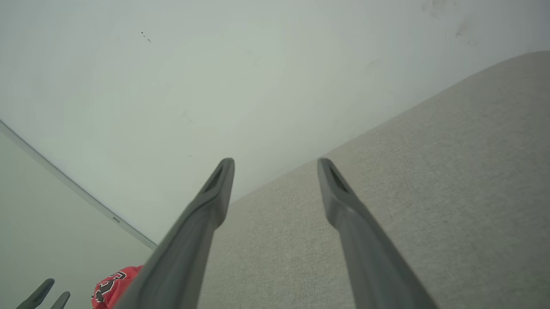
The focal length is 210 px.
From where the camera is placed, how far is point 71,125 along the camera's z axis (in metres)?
0.791

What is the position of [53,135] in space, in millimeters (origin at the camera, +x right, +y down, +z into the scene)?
(-917, -67, 831)

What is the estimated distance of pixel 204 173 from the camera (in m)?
0.799

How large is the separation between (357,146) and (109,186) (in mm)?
1058

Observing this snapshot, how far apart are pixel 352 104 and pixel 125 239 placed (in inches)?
46.10

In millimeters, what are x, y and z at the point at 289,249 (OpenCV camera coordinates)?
(24, 142, 302)

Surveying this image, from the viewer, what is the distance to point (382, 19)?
19.19 inches

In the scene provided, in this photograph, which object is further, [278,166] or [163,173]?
[163,173]

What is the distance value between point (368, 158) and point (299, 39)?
1.203 feet

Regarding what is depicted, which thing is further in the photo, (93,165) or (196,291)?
(93,165)

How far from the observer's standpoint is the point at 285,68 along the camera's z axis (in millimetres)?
577

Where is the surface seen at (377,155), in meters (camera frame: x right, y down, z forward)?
(0.172, 0.006, 0.344)

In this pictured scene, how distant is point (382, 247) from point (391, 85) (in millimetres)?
605

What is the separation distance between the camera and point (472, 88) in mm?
329

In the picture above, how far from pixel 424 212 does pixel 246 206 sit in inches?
14.60

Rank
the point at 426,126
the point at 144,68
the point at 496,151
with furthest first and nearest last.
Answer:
the point at 144,68, the point at 426,126, the point at 496,151

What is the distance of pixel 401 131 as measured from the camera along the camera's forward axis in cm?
35.5

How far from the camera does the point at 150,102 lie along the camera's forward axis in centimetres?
69.1

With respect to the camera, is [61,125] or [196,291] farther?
[61,125]

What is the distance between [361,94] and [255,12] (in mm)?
352

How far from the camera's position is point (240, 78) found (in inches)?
23.93

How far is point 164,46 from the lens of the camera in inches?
23.53

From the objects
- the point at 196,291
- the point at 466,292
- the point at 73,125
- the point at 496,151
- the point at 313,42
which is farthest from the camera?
the point at 73,125
